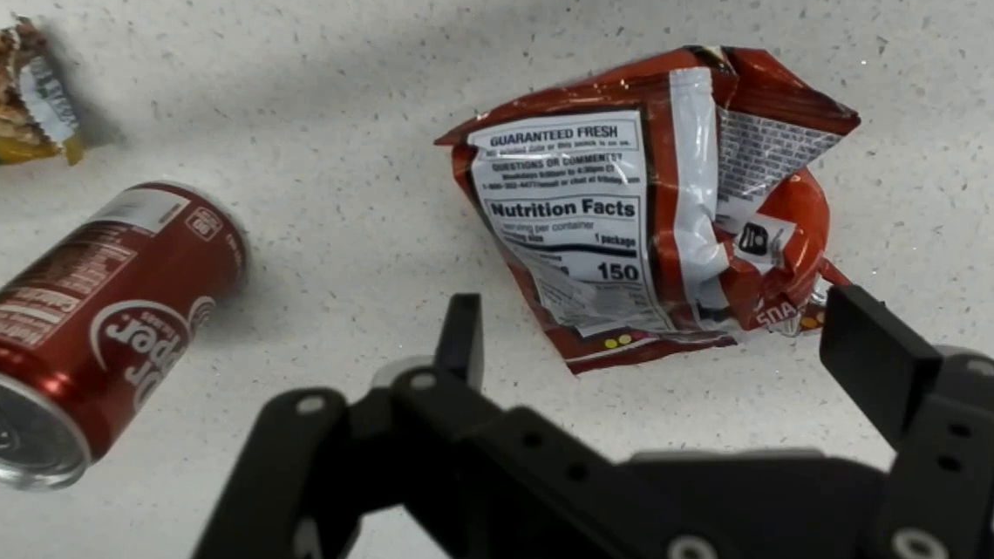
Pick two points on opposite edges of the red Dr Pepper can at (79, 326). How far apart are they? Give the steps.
True size ≈ 5.5 cm
Edges: (17, 276), (156, 388)
Size in the image = √((156 − 17)² + (388 − 276)²) = 179 px
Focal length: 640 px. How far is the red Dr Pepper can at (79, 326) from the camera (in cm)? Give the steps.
Depth = focal length × true size / size in the image = 640 × 5.5 / 179 = 19.7 cm
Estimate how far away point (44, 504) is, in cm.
40.5
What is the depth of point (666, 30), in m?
0.21
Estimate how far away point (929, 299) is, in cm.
25.4
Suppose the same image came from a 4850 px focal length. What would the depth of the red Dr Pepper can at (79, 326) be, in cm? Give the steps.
Depth = focal length × true size / size in the image = 4850 × 5.5 / 179 = 149.0 cm
